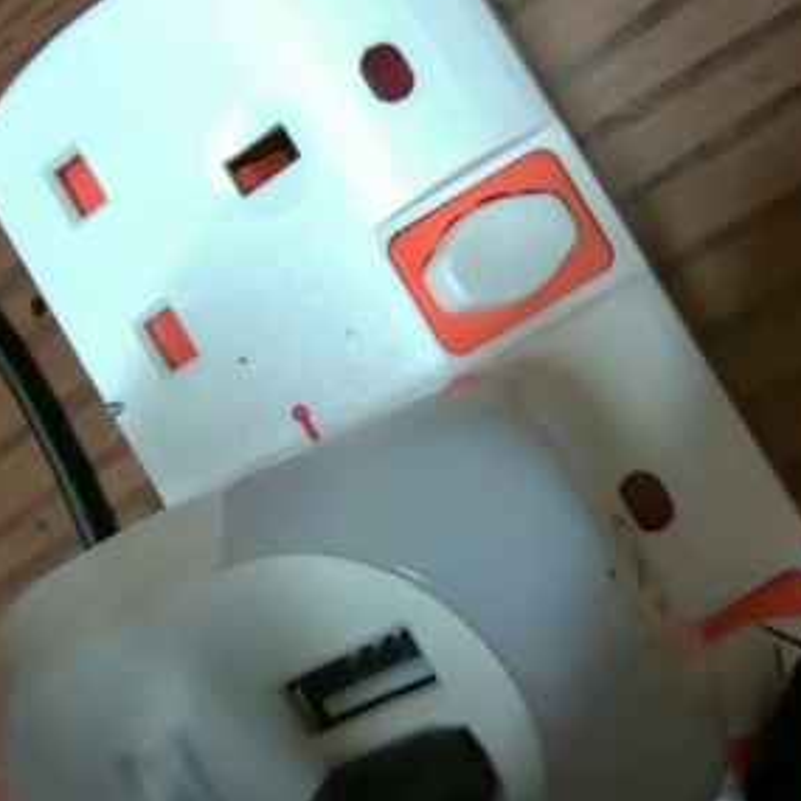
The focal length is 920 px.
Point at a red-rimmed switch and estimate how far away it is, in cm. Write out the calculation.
Location: (496, 257)
Endpoints: (416, 305), (584, 202)
Apparent span = √((584 - 416)² + (305 - 202)²) = 197 px
Real span ≈ 2.2 cm
Distance = focal length · real span / apparent span = 920 · 2.2 / 197 = 10.3 cm
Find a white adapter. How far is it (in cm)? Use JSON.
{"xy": [288, 597], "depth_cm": 7.5}
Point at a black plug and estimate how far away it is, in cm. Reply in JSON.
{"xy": [414, 785], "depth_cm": 6.9}
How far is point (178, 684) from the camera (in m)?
0.080
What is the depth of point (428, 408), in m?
0.082
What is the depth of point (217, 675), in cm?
7.8
